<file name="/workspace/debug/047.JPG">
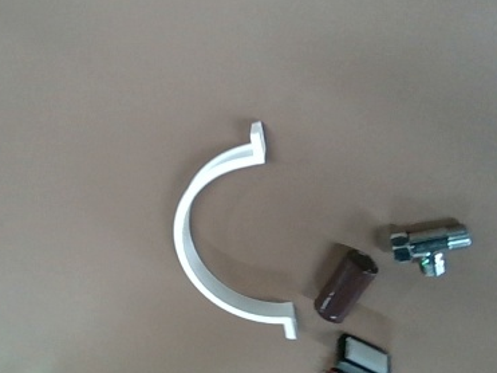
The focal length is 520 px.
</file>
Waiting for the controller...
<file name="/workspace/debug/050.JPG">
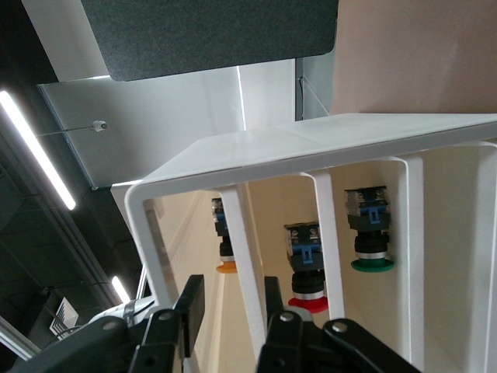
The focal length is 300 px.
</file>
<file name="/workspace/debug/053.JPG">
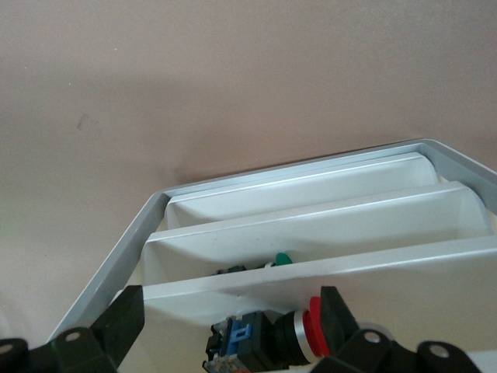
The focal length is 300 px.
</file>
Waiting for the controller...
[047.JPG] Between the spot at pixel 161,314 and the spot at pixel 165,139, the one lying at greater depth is the spot at pixel 161,314.
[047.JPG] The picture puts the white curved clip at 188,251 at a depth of forty-six centimetres.
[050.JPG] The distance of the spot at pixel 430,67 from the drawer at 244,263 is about twenty-nine centimetres.
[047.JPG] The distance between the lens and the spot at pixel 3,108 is forty-four centimetres.
